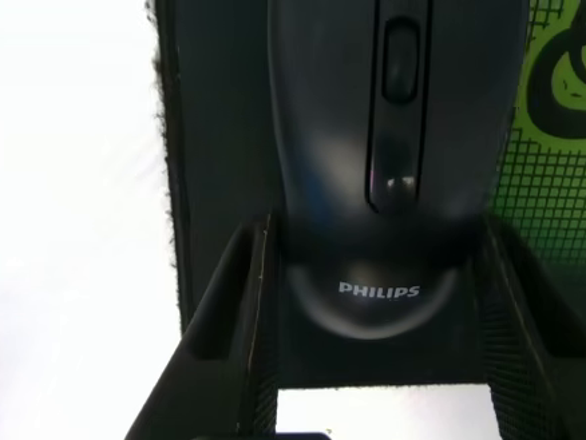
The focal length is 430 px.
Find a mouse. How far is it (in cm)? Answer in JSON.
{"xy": [395, 71], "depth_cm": 8.6}
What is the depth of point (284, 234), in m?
0.117
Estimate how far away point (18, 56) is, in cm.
11.3
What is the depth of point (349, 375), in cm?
16.6
